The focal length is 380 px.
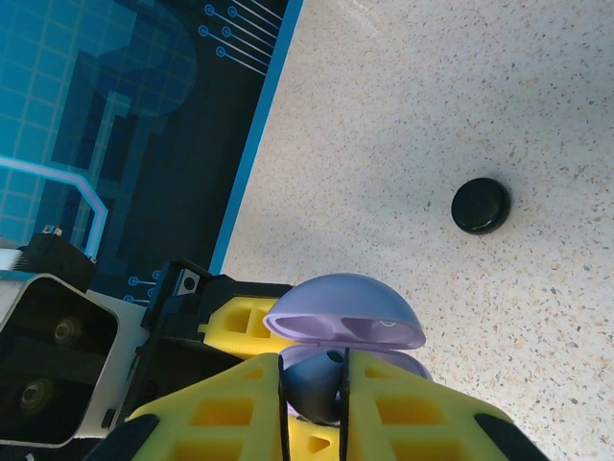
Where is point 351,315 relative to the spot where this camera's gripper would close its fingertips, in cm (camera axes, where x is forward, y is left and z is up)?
(0.6, -1.0, 1.3)

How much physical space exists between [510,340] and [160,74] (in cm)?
64.4

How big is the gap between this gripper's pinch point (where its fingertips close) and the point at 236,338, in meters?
0.050

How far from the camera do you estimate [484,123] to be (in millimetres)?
344

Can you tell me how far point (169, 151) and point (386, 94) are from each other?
411 millimetres

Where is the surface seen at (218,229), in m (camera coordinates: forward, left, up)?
(0.763, 0.183, 0.011)

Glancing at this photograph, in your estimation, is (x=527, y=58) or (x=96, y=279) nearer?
(x=527, y=58)

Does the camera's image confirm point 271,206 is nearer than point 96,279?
Yes

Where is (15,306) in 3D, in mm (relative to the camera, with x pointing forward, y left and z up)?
(98, 78, -19)

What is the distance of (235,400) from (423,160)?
0.362 meters

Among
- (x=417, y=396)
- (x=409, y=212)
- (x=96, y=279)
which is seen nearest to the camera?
(x=417, y=396)

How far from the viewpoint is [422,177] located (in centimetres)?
38.6

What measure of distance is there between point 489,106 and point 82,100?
58.2cm

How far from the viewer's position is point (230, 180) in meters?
0.753

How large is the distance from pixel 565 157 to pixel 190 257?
2.093ft

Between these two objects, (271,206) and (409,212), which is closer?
(409,212)

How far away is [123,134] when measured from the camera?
627 mm

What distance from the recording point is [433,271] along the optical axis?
1.162 feet

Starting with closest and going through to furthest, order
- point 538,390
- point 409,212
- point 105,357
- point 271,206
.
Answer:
point 105,357 < point 538,390 < point 409,212 < point 271,206

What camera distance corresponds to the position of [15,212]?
0.570 metres

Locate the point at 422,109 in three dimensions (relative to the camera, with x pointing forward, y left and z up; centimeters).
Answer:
(40.2, -12.3, 13.4)

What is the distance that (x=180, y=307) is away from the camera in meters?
0.151

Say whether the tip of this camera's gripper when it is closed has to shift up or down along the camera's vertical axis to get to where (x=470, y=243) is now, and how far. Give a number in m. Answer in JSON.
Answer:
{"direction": "up", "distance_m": 0.027}

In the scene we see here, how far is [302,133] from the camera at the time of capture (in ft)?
1.897

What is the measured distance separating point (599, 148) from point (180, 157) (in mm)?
617

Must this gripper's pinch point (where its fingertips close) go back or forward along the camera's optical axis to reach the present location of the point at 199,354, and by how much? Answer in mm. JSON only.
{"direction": "forward", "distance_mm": 62}

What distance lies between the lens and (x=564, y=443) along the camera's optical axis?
250 mm
